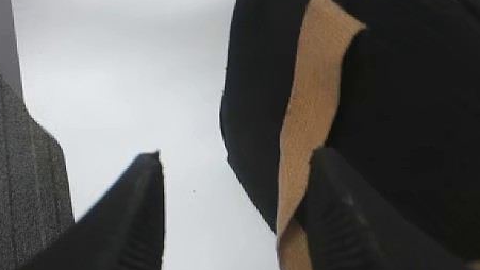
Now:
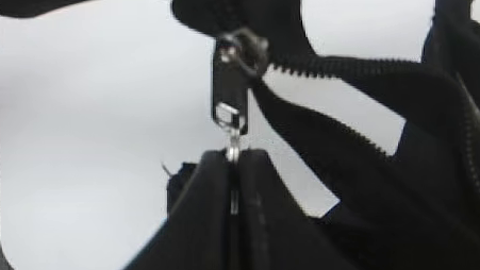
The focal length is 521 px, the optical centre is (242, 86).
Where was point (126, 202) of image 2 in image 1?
[142, 75]
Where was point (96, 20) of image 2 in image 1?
out of view
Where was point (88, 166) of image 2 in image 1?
[109, 49]
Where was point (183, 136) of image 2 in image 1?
[190, 30]
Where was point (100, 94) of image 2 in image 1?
out of view
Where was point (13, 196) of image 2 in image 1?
[42, 69]
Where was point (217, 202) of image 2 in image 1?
on the gripper
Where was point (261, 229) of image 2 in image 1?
on the gripper
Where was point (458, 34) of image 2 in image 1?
out of view
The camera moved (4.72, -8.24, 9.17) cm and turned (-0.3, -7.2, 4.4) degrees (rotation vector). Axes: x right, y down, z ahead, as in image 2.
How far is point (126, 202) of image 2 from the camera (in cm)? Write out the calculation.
Match in image 1: (142, 75)
Lens distortion: small
Corrected for the turn = (142, 75) rotated by (0.3, 7.2, -4.4) degrees = (208, 78)
Shift in y = 78 - 202 = -124 px
Pixels from centre = 78 - 86 = -8 px
Depth = (focal length · move down - pixels from centre · move ahead) / shift = (521 · (-8.24) - (-8) · 9.17) / (-124) = (-4293.04 - (-73.36)) / (-124) = -4219.68 / (-124) = 34.0 cm
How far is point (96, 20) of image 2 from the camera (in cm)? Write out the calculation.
Match in image 1: out of view, so can't triangulate
Estimated depth ≈ 43.3 cm
